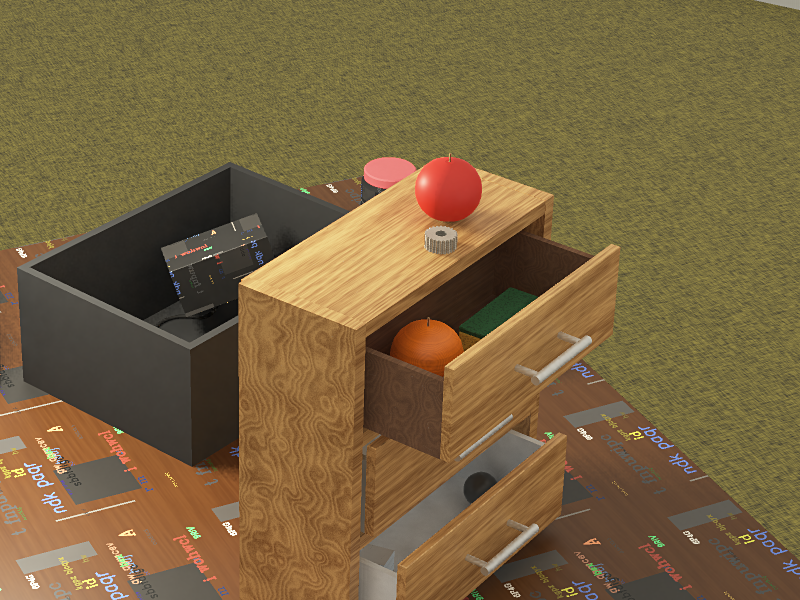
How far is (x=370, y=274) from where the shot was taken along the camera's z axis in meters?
2.49

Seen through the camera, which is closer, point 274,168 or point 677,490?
point 677,490

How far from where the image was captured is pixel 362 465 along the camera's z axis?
2.51 metres

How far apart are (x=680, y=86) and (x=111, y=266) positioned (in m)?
3.06

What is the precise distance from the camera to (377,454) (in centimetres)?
248.7

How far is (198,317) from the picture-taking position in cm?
321.3

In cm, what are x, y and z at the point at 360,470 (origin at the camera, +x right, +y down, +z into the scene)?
(-4.2, 18.0, 249.2)

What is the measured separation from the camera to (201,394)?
287.7 cm

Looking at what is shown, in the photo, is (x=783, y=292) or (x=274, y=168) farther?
(x=274, y=168)

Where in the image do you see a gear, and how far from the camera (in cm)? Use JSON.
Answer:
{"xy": [440, 240], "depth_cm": 252.7}

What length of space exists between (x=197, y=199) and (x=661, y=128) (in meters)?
2.69

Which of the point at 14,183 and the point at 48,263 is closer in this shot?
the point at 48,263

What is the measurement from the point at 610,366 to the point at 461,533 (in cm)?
218.6

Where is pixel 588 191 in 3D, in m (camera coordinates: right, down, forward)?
(0.434, -0.250, 5.425)

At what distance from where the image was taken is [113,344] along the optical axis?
2920 millimetres

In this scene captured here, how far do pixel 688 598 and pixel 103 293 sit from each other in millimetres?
904

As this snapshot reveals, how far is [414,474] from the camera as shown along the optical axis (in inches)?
101.23

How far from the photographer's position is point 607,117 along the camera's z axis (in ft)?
18.92
